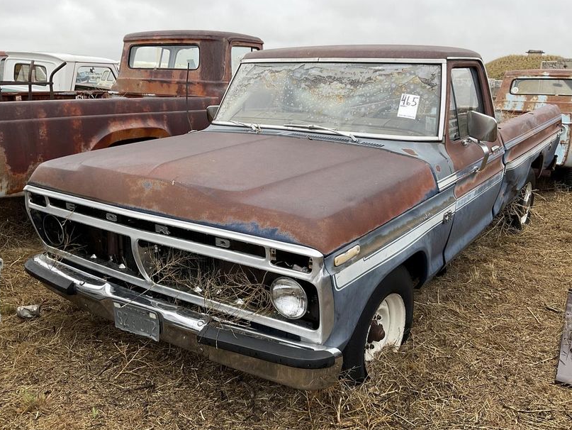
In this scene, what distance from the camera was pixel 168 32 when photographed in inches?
257

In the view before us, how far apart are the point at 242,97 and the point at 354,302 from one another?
2176 millimetres

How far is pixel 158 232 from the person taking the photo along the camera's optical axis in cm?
257

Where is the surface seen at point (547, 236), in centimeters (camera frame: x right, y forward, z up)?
(270, 553, -22)

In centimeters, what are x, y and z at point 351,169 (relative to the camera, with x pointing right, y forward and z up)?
(35, 283, 24)

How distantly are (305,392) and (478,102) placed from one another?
106 inches

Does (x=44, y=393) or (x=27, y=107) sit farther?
(x=27, y=107)

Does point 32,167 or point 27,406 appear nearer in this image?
point 27,406

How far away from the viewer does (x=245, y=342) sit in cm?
235

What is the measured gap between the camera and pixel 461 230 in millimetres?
3647

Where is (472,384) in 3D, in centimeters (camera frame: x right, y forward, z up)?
(103, 295, -93)

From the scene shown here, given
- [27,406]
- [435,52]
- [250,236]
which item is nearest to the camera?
[250,236]

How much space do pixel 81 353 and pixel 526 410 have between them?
249 centimetres

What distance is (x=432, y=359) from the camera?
317 centimetres

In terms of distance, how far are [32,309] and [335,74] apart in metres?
2.58

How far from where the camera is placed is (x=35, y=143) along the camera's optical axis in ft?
13.9

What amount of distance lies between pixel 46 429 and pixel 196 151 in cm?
164

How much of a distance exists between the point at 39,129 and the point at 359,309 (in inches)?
123

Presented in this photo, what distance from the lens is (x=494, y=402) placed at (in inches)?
110

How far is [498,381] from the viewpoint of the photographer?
2.99 m

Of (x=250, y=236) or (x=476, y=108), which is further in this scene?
(x=476, y=108)

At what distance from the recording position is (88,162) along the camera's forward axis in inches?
117

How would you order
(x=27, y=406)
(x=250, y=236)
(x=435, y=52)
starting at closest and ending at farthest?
1. (x=250, y=236)
2. (x=27, y=406)
3. (x=435, y=52)
